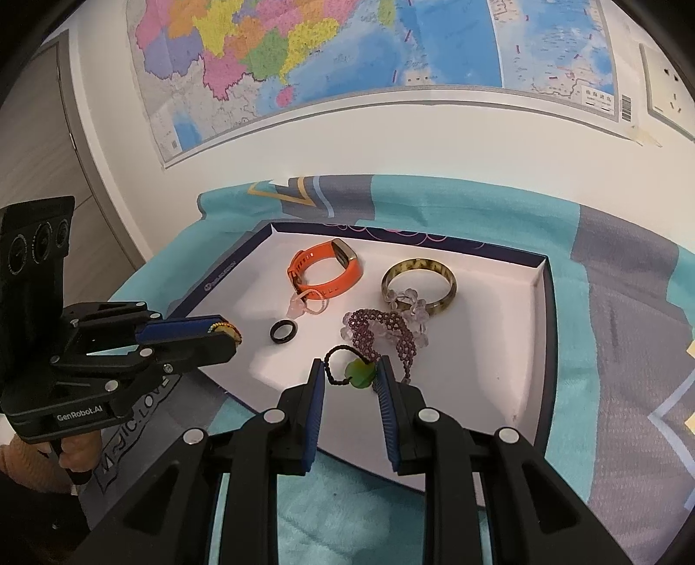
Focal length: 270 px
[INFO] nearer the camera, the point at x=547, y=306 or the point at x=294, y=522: the point at x=294, y=522
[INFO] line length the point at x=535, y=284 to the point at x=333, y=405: 0.19 meters
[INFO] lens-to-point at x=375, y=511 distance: 0.11 meters
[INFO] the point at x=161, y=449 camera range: 0.15 meters
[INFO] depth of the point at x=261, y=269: 0.28 meters
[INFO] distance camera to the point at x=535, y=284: 0.19 meters
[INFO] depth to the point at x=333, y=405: 0.16 meters
